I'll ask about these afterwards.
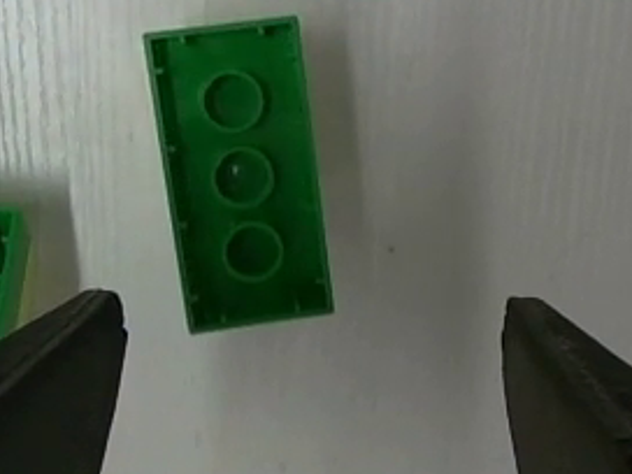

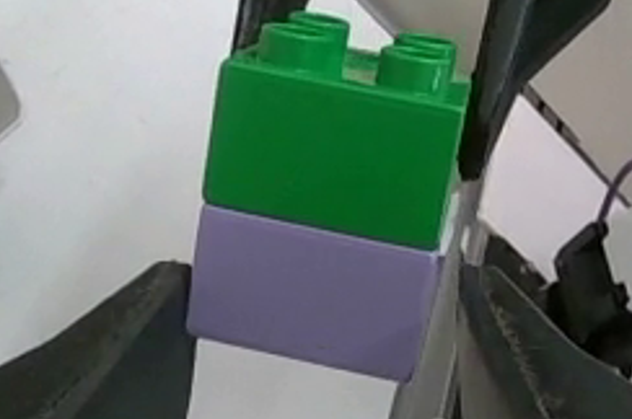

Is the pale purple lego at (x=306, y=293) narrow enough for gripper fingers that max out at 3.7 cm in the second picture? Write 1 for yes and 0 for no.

1

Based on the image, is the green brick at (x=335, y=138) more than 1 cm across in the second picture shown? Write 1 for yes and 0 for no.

1

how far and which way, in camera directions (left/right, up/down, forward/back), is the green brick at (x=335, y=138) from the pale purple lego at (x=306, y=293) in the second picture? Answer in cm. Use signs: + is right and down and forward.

(0.4, -2.0, -0.4)

